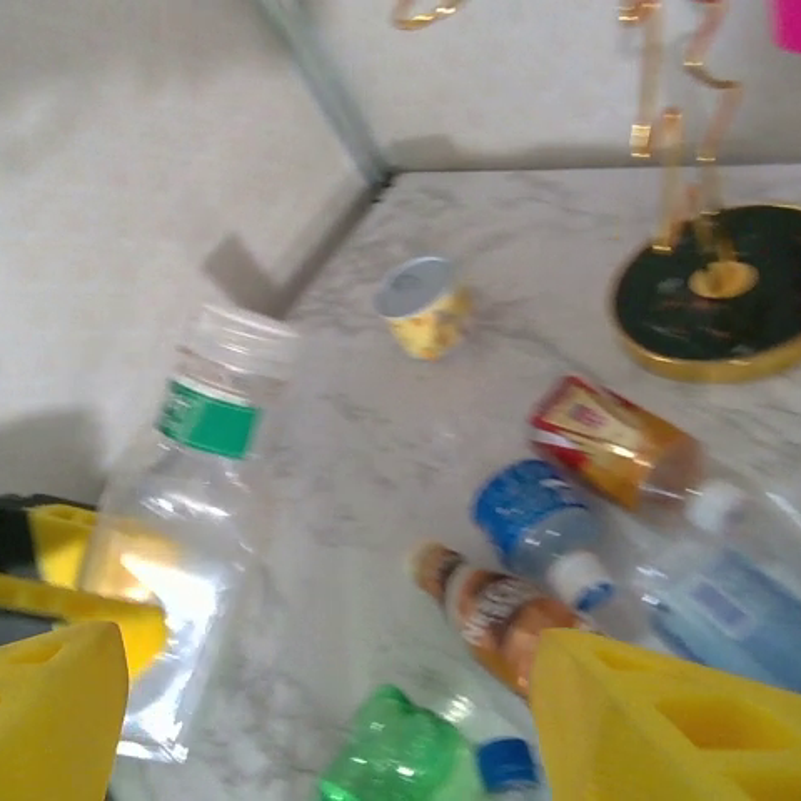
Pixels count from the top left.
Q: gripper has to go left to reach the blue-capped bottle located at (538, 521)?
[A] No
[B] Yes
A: [A] No
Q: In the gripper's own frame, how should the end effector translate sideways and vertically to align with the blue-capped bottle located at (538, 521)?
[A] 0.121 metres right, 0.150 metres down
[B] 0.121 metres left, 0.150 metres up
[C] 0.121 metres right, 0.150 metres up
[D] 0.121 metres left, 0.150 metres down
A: [A] 0.121 metres right, 0.150 metres down
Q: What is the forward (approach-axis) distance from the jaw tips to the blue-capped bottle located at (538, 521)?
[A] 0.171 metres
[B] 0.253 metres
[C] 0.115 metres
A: [B] 0.253 metres
